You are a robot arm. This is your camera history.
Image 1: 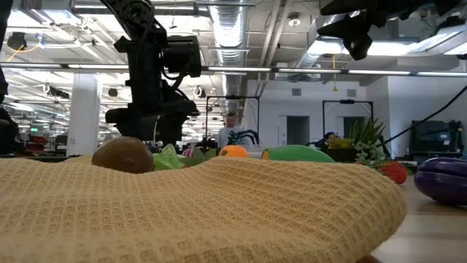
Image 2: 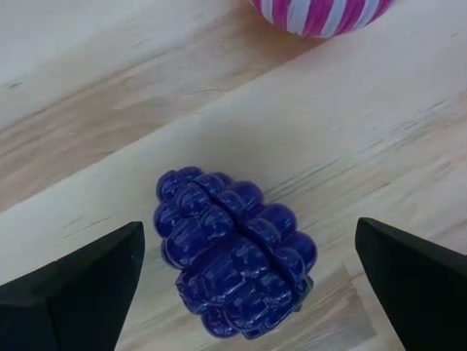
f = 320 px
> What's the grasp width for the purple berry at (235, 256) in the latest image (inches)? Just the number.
1.7
